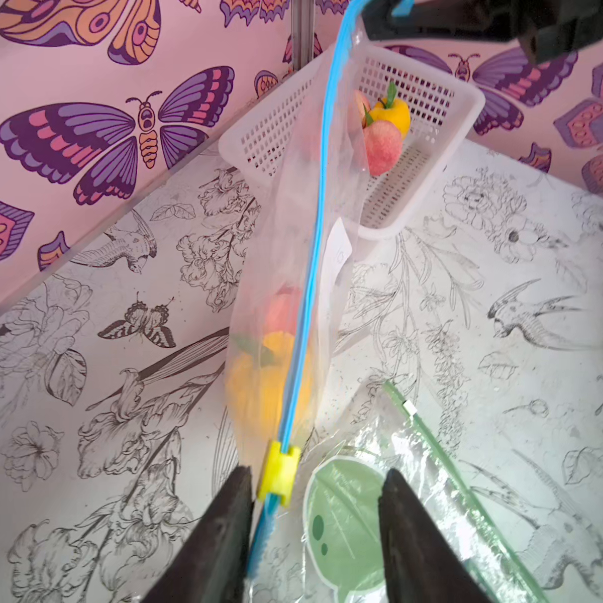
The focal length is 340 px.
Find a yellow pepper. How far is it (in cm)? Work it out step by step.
Position in the image: (392, 109)
Edge pixels: (380, 99), (410, 122)
Size in the image = √((410 - 380)² + (122 - 99)²) = 38 px
Real size ≈ 6.0 cm
Distance from the camera = focal length · real size / size in the image = 340 · 6.0 / 38 = 53.7 cm
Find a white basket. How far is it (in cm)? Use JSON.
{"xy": [442, 99], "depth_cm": 55.4}
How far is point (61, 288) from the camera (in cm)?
44.3
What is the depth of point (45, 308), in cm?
42.9
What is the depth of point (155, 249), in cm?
48.0
